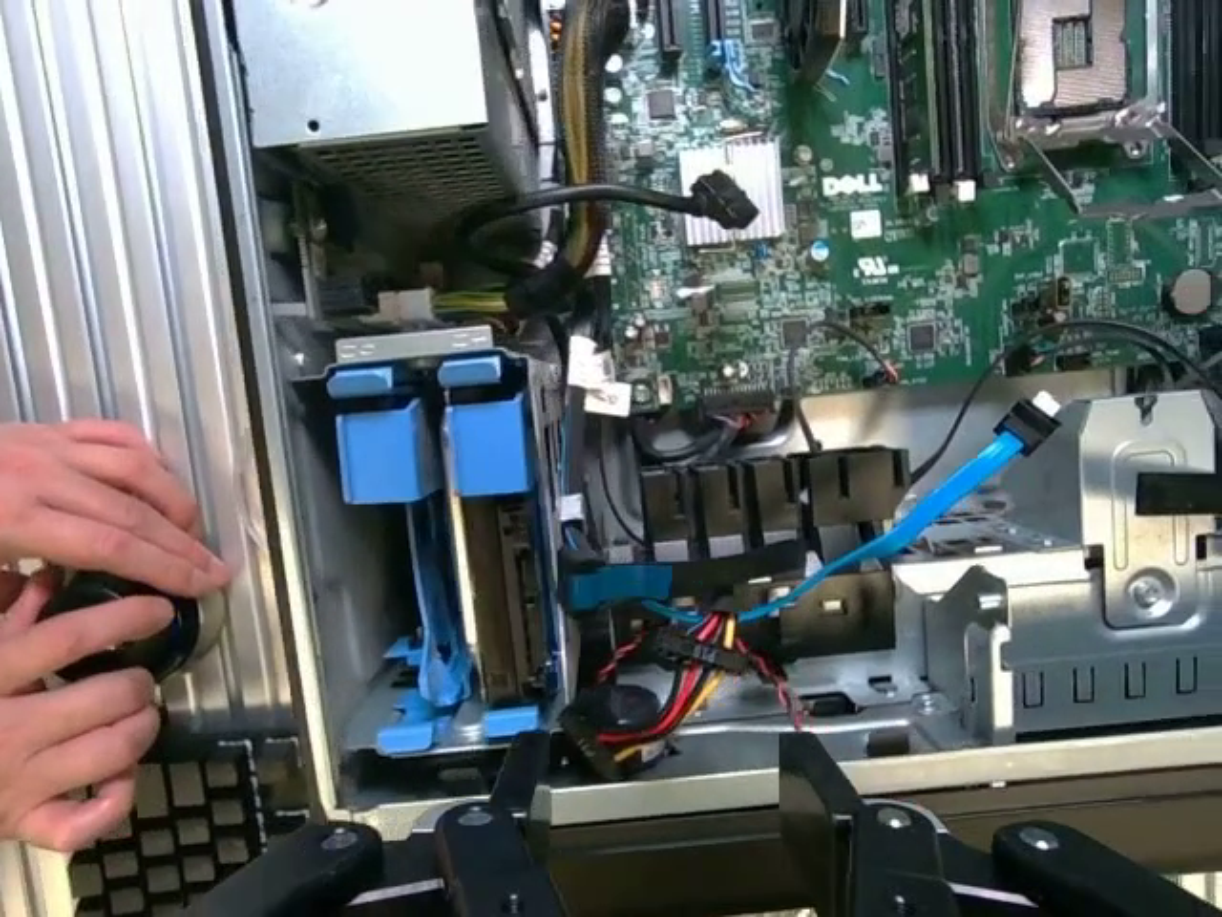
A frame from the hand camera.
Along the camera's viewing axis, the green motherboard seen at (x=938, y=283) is 14 inches out.
